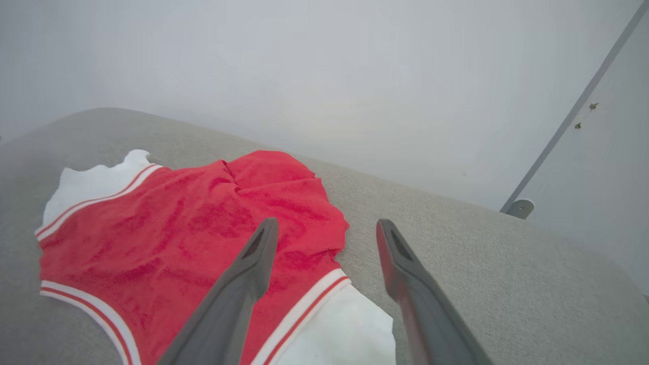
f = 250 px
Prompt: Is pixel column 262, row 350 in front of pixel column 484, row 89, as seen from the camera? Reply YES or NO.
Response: YES

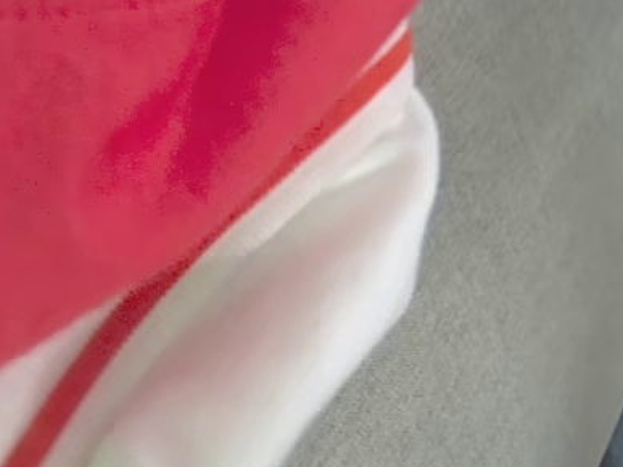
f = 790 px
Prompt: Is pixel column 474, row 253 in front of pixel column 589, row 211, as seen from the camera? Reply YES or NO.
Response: YES

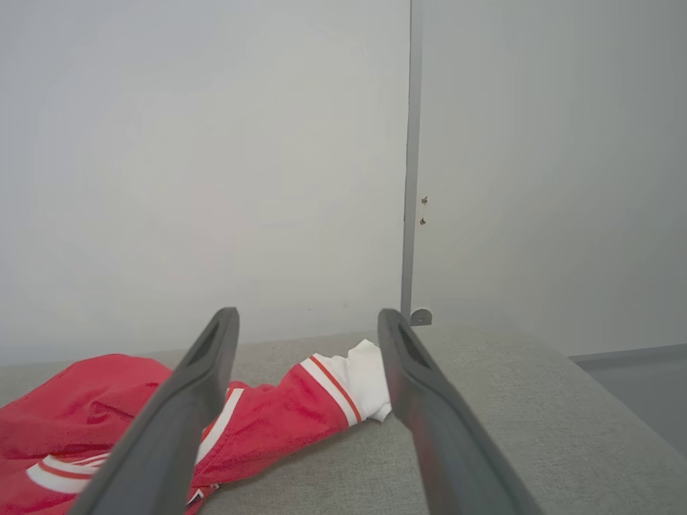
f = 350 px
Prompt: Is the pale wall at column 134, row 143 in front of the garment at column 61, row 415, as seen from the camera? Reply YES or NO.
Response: NO

